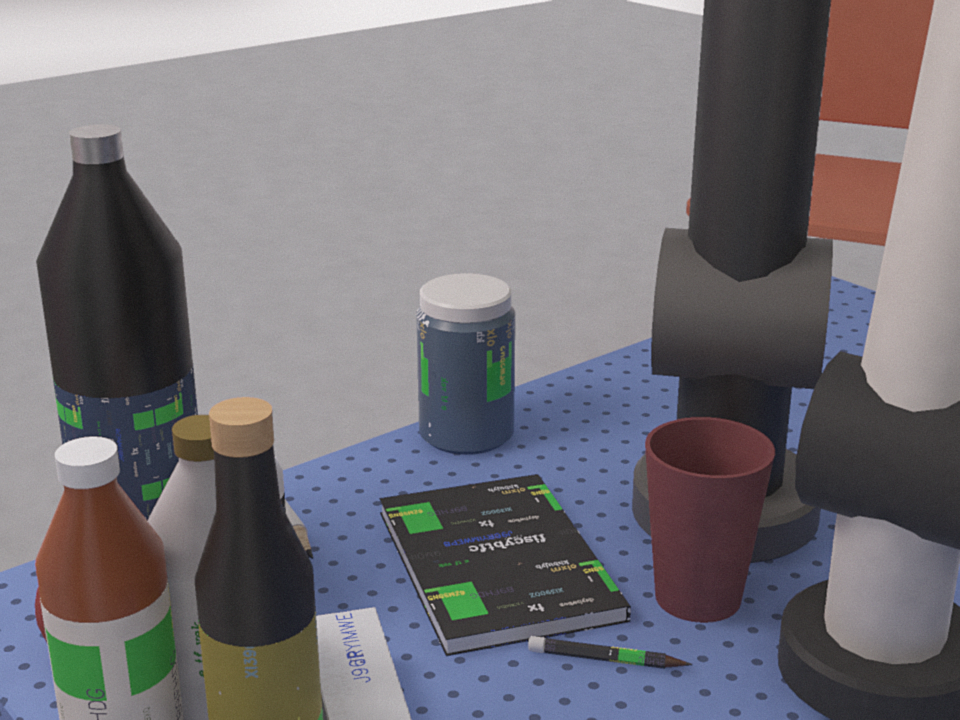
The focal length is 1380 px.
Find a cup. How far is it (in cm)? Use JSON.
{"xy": [704, 512], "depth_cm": 85.4}
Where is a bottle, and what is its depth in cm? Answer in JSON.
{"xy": [117, 317], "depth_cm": 82.9}
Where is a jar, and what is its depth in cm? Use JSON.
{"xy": [466, 363], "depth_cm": 106.7}
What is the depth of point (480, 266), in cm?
344.6
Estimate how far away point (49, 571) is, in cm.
69.4
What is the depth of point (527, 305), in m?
3.213
